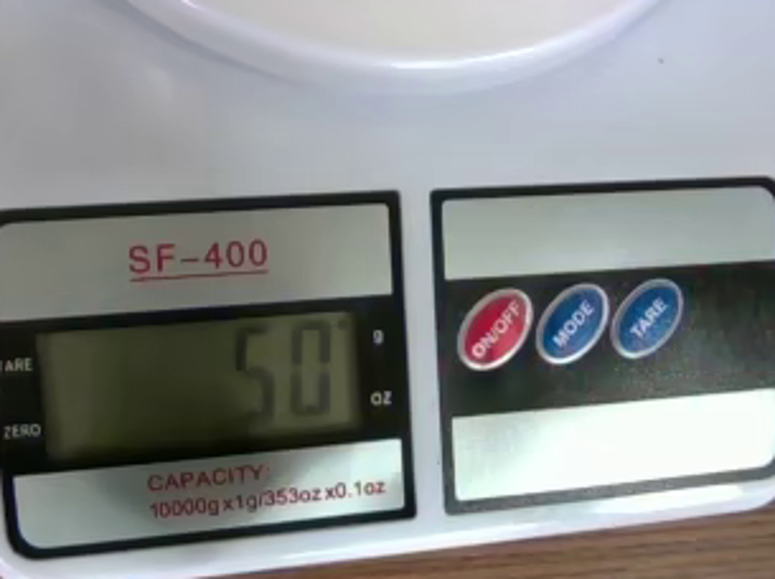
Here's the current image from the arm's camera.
Q: If the right half of the photo were blacked out, could you still see the display?
A: yes
Q: From the camera's own point of view, is the display toward its left or right?
A: left
